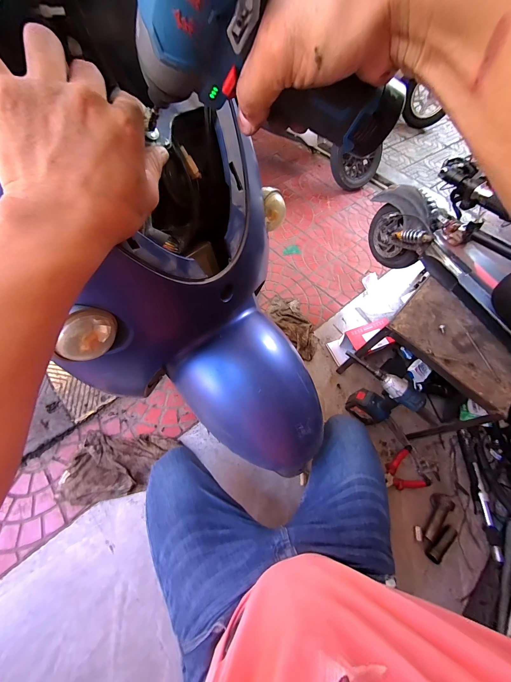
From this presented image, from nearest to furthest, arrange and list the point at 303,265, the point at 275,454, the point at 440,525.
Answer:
the point at 275,454
the point at 440,525
the point at 303,265

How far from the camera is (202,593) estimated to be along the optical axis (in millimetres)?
448

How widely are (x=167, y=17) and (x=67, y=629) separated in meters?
1.102

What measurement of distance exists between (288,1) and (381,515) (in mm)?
727

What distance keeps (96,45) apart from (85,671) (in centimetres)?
116.0

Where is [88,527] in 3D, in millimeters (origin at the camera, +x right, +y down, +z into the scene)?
(-476, 531, 720)

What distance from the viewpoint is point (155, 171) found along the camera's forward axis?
239 mm

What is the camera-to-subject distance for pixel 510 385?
26.10 inches

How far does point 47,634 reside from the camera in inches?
24.27

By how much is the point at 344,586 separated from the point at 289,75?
478 millimetres

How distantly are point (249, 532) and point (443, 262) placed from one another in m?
0.906

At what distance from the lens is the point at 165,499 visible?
0.543 meters

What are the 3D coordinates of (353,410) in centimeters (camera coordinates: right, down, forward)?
(36.2, 25.5, 93.1)

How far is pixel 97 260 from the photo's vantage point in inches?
7.72

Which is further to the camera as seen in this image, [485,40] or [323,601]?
[323,601]

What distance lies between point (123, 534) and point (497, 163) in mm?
1010

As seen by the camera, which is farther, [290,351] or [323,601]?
[290,351]

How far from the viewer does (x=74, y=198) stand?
177mm

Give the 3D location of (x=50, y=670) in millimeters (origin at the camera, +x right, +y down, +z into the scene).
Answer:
(-489, 784, 600)

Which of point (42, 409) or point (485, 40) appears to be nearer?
point (485, 40)

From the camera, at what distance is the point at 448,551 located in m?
0.819

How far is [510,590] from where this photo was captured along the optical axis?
771 millimetres

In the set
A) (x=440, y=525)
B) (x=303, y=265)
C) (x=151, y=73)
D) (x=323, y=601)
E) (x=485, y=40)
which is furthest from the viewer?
(x=303, y=265)
